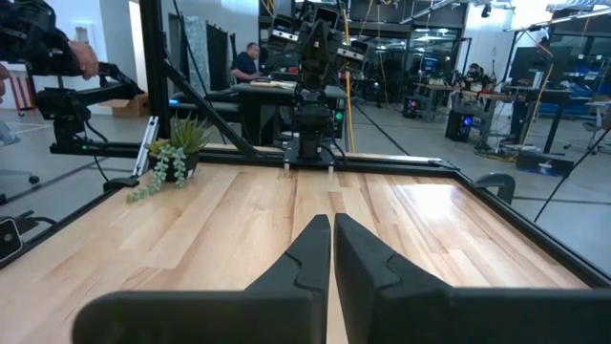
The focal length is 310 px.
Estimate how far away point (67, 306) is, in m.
0.31
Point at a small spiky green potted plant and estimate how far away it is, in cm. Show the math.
Pixel: (173, 153)
Edges: (152, 194), (190, 118)
Apparent size = √((190 − 152)² + (194 − 118)²) = 85 px
True size ≈ 17.0 cm
Depth = focal length × true size ÷ apparent size = 310 × 17.0 ÷ 85 = 62.0 cm
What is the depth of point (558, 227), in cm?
246.4
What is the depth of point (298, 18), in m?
0.58
